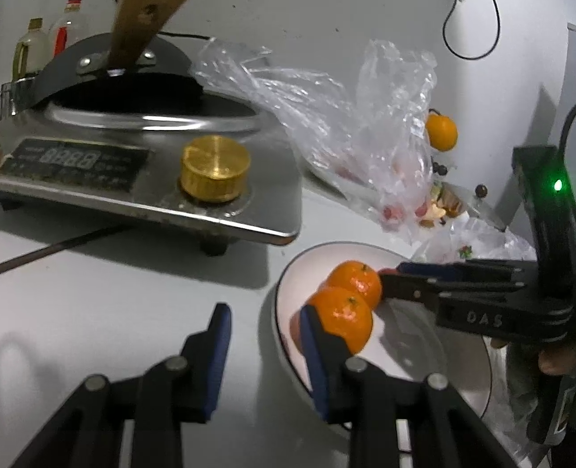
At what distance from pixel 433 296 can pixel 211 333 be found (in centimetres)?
13.1

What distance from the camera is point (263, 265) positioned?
22.5cm

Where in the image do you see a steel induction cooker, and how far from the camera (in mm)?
(122, 180), 141 mm

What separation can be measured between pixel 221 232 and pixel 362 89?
0.818ft

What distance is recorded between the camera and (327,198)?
0.389m

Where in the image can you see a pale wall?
(309, 2)

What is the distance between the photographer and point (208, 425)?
0.350ft

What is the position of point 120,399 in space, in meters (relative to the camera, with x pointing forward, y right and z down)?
(0.058, -0.048, 0.049)

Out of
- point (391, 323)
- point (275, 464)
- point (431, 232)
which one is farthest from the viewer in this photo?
point (431, 232)

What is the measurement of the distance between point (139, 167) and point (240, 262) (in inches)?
4.31

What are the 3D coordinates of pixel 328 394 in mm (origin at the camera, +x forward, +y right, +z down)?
(67, 12, 45)

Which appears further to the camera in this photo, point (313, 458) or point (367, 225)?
point (367, 225)

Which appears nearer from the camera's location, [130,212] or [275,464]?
[275,464]

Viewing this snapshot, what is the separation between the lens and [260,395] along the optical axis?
13.0 cm

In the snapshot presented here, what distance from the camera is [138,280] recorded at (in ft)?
0.546

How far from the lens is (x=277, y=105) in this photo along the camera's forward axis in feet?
1.068

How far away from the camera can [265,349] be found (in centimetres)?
15.8

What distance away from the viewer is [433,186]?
519mm

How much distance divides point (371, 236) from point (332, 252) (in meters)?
0.135
